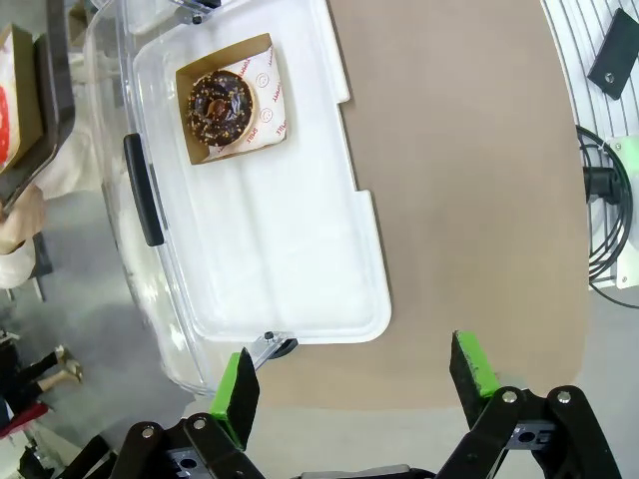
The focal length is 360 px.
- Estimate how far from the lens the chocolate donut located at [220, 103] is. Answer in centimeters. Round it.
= 40
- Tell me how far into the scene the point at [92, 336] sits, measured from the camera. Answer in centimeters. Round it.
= 224
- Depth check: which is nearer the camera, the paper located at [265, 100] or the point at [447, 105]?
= point at [447, 105]
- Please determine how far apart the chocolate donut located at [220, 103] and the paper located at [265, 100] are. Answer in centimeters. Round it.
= 5
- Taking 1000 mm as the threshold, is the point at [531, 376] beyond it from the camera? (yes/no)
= No
